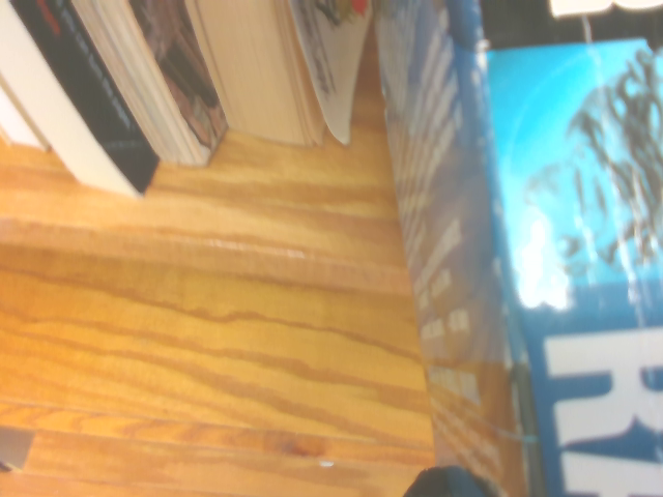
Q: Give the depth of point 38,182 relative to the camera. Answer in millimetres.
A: 178
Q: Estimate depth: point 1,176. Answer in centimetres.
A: 18
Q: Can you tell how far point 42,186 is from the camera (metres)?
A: 0.18
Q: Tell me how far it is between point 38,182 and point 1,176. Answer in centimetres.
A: 1
